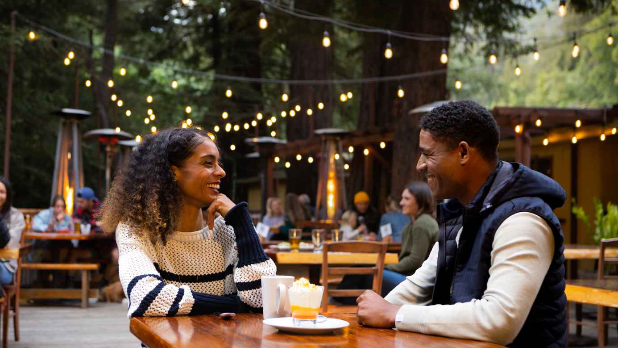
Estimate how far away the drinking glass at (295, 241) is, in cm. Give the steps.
Edge pixels: (295, 228), (295, 251)
Real span ≈ 22.8 cm
Apparent span = 251 − 228 = 23 px
Focal length ≈ 740 px
Depth = focal length × real span / apparent span = 740 × 22.8 / 23 = 733.6 cm
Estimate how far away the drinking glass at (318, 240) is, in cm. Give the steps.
Edge pixels: (318, 228), (318, 251)
Real span ≈ 23.3 cm
Apparent span = 251 − 228 = 23 px
Depth = focal length × real span / apparent span = 740 × 23.3 / 23 = 749.7 cm
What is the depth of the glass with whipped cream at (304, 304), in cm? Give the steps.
Edge pixels: (304, 278), (304, 324)
Real span ≈ 15.0 cm
Apparent span = 324 − 278 = 46 px
Depth = focal length × real span / apparent span = 740 × 15.0 / 46 = 241.3 cm
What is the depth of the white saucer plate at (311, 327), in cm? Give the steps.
Edge pixels: (264, 323), (349, 325)
Real span ≈ 26.5 cm
Apparent span = √((349 − 264)² + (325 − 323)²) = 85 px
Depth = focal length × real span / apparent span = 740 × 26.5 / 85 = 230.7 cm
